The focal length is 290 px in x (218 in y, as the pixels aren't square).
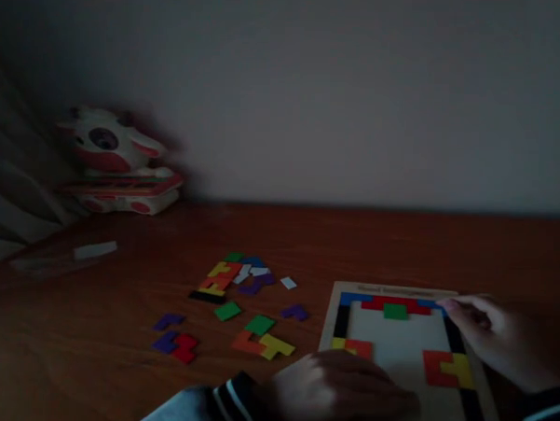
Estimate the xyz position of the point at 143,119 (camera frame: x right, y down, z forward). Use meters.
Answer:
(-0.293, -0.260, 0.685)

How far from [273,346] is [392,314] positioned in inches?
6.32

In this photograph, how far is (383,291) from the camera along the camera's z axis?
0.395 metres

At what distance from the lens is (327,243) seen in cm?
52.2

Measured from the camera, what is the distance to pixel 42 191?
2.248 ft

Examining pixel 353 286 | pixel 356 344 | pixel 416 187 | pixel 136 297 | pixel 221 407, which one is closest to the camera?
pixel 221 407

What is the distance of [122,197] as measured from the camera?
721mm

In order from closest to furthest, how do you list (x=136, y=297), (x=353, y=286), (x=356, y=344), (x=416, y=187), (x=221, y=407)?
(x=221, y=407), (x=356, y=344), (x=353, y=286), (x=136, y=297), (x=416, y=187)

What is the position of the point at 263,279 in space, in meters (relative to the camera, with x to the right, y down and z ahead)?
(-0.025, 0.149, 0.465)

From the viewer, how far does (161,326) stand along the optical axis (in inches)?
15.80

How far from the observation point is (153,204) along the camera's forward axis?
714 mm

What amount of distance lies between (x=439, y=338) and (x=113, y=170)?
0.780 meters

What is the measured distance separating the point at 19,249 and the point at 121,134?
0.380 meters

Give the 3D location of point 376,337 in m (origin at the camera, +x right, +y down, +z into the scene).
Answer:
(0.118, 0.204, 0.327)

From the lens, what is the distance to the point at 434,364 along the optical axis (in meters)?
0.285

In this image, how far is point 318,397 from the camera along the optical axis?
21.8 cm

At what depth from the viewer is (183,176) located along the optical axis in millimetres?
764

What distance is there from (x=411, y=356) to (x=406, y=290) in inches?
4.68

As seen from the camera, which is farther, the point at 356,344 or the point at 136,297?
the point at 136,297

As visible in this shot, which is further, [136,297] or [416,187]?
[416,187]

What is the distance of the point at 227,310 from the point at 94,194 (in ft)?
1.782

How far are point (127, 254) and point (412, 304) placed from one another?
0.527 metres
